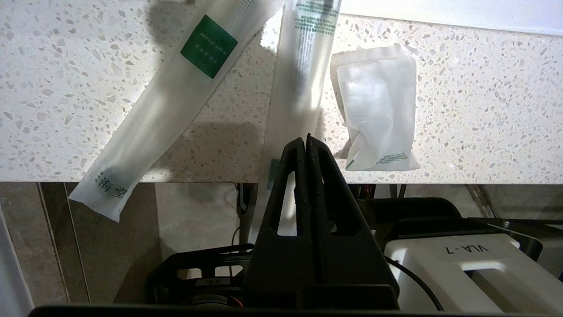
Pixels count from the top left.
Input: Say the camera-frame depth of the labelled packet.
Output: 18.2 cm
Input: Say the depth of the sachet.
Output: 19.6 cm
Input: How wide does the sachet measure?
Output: 5.4 cm
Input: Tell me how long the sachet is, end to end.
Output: 8.6 cm
